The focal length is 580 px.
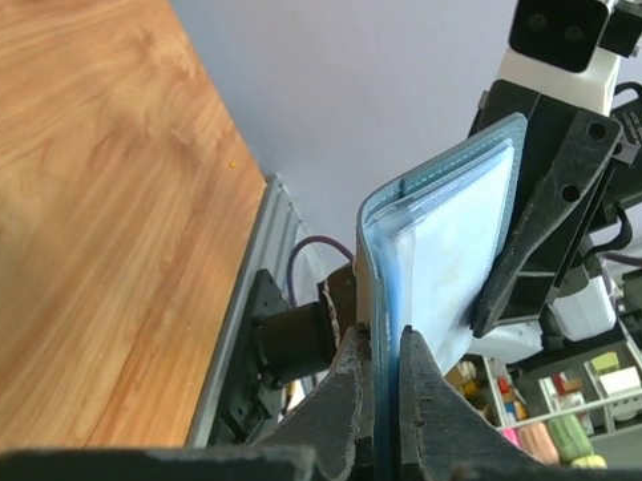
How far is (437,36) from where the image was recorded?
673mm

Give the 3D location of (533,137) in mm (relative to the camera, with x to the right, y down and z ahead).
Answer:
(101, -49, 265)

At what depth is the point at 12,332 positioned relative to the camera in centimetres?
28.6

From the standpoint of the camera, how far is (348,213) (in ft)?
2.61

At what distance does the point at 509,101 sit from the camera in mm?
261

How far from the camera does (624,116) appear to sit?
1.051 feet

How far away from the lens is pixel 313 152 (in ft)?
2.47

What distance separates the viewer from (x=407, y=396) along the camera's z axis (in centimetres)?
9.4

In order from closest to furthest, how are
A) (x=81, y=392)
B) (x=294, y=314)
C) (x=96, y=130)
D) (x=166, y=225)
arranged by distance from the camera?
(x=81, y=392) → (x=96, y=130) → (x=166, y=225) → (x=294, y=314)

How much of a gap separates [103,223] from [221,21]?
0.38 m

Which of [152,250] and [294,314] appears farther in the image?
[294,314]

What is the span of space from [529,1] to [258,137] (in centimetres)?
51.9

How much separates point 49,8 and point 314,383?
1.275 feet

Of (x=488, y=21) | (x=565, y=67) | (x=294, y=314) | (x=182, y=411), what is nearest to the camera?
(x=565, y=67)

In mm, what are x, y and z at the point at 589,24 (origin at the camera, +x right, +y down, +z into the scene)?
(120, -97, 249)

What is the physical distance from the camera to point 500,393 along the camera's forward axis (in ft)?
14.92

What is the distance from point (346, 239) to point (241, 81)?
0.25 metres

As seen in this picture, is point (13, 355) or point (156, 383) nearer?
point (13, 355)

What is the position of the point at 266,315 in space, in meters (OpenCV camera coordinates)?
(-0.049, 0.071, 0.547)

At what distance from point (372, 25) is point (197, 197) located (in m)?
0.31

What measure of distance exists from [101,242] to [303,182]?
1.391 feet

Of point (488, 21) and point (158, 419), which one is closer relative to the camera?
point (158, 419)

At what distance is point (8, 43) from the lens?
0.36m
